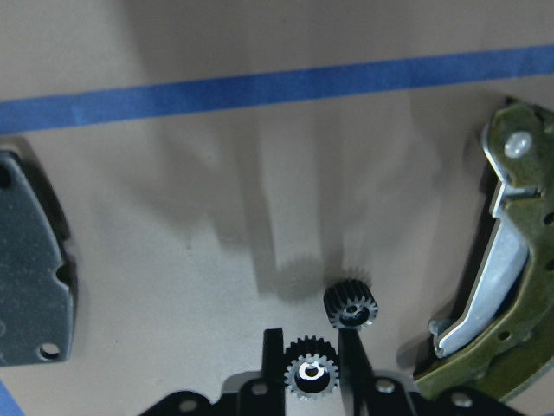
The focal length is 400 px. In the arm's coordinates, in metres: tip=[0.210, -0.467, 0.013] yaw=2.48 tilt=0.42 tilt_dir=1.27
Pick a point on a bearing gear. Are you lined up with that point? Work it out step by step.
Bearing gear: pixel (309, 374)
Where the gripper would land: (310, 353)
Gap right in the picture ≈ -0.002 m
Gap up in the picture ≈ -0.004 m
Picture right, in the arm's axes = (cos(yaw), sin(yaw)) = (cos(2.48), sin(2.48)) = (-0.789, 0.614)
Picture up, in the arm's axes = (-sin(yaw), cos(yaw)) = (-0.614, -0.789)
Move = gap right × picture right + gap up × picture up = -0.002 × (-0.789, 0.614) + (-0.004) × (-0.614, -0.789) = (0.004, 0.002) m
Goal = tip + move = (0.210, -0.467) + (0.004, 0.002) = (0.214, -0.465) m
Distance to move = √(0.004² + 0.002²) = 0.004 m
Lined up (within 0.02 m)? 0.004 < 0.02, so yes
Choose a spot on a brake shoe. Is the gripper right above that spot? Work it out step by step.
Brake shoe: pixel (511, 260)
Where the gripper would land: (310, 353)
Gap right in the picture ≈ 0.086 m
Gap up in the picture ≈ 0.028 m
Picture right, in the arm's axes = (cos(yaw), sin(yaw)) = (cos(2.48), sin(2.48)) = (-0.789, 0.614)
Picture up, in the arm's axes = (-sin(yaw), cos(yaw)) = (-0.614, -0.789)
Move = gap right × picture right + gap up × picture up = 0.086 × (-0.789, 0.614) + 0.028 × (-0.614, -0.789) = (-0.085, 0.031) m
Goal = tip + move = (0.210, -0.467) + (-0.085, 0.031) = (0.125, -0.436) m
Distance to move = √((-0.085)² + 0.031²) = 0.090 m
Lined up (within 0.02 m)? 0.090 ≥ 0.02, so no
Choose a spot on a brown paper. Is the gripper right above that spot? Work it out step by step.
Brown paper: pixel (216, 172)
Where the gripper would land: (310, 353)
Gap right in the picture ≈ -0.029 m
Gap up in the picture ≈ 0.073 m
Picture right, in the arm's axes = (cos(yaw), sin(yaw)) = (cos(2.48), sin(2.48)) = (-0.789, 0.614)
Picture up, in the arm's axes = (-sin(yaw), cos(yaw)) = (-0.614, -0.789)
Move = gap right × picture right + gap up × picture up = -0.029 × (-0.789, 0.614) + 0.073 × (-0.614, -0.789) = (-0.022, -0.075) m
Goal = tip + move = (0.210, -0.467) + (-0.022, -0.075) = (0.188, -0.542) m
Distance to move = √((-0.022)² + (-0.075)²) = 0.078 m
Lined up (within 0.02 m)? 0.078 ≥ 0.02, so no
